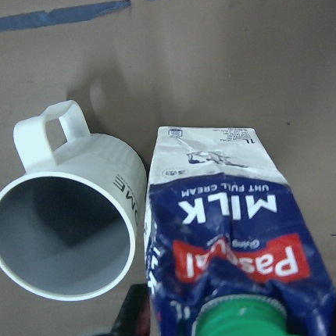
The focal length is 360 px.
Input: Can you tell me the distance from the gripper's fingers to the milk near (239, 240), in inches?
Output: That's about 1.5 inches.
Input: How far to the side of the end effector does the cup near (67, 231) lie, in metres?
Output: 0.109 metres left, roughly.
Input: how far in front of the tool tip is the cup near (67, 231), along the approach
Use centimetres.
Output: That'd be 9.8 centimetres.
